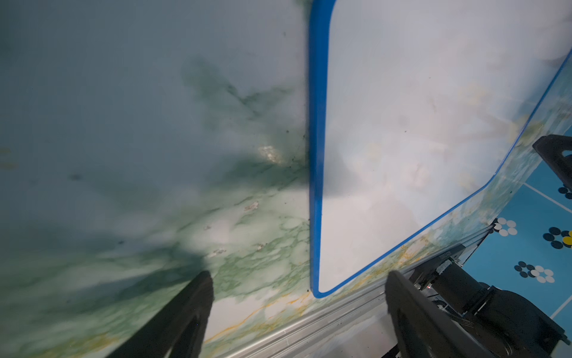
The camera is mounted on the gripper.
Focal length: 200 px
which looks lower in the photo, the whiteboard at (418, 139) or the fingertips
the fingertips

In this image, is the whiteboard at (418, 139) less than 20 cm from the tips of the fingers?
yes

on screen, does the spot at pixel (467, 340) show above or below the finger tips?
below

